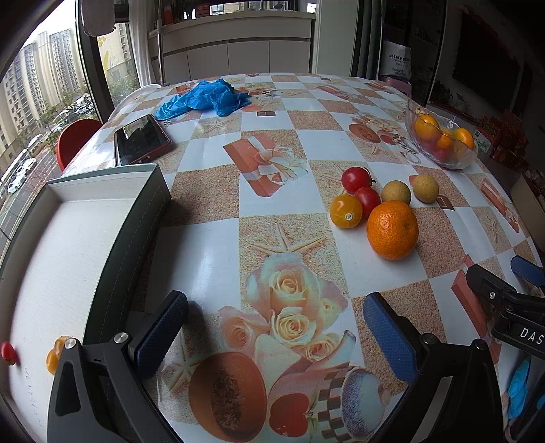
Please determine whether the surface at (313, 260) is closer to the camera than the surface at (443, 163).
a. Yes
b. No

a.

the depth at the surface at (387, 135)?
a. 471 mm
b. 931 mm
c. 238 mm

c.

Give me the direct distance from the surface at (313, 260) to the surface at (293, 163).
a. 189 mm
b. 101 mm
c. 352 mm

b.

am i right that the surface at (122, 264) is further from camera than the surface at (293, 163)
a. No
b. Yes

a.

